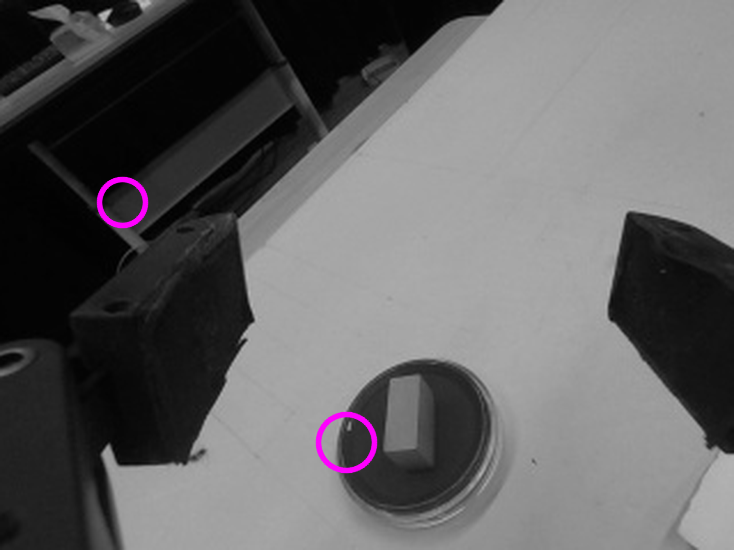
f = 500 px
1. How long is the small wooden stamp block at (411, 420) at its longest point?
3.9 cm
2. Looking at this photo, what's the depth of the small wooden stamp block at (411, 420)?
21.1 cm
